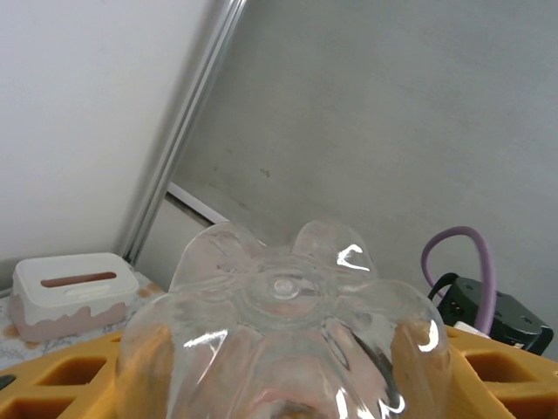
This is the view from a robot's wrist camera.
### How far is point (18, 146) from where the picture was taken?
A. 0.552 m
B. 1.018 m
A

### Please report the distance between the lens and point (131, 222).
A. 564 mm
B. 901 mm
B

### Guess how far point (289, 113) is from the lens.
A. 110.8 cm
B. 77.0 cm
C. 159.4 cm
B

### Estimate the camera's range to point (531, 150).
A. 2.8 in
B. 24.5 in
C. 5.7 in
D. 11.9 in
B

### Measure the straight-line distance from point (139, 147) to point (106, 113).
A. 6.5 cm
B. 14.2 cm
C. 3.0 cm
B

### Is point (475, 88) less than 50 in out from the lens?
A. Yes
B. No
A

